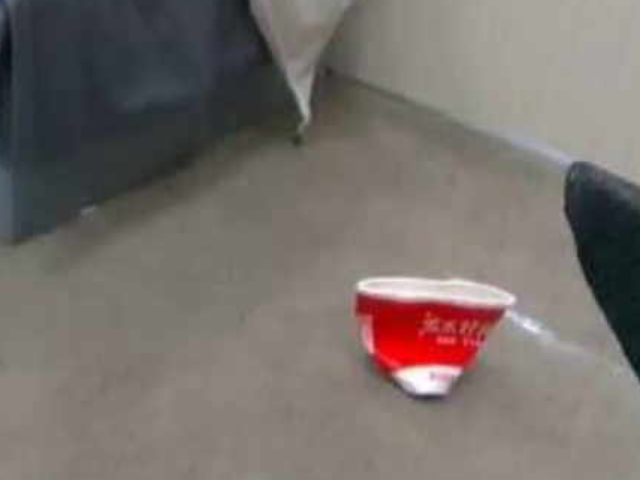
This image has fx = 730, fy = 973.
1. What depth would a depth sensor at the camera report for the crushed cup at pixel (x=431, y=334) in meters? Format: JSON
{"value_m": 0.758}
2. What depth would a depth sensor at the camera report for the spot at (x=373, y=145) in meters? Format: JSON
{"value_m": 1.205}
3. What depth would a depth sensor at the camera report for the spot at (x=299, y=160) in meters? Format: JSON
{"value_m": 1.125}
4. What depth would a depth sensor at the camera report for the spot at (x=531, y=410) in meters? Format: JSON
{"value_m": 0.781}
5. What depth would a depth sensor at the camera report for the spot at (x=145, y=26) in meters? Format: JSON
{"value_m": 0.833}
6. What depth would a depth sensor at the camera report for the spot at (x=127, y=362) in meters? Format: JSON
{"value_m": 0.719}
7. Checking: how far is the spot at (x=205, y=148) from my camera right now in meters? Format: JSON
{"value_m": 1.098}
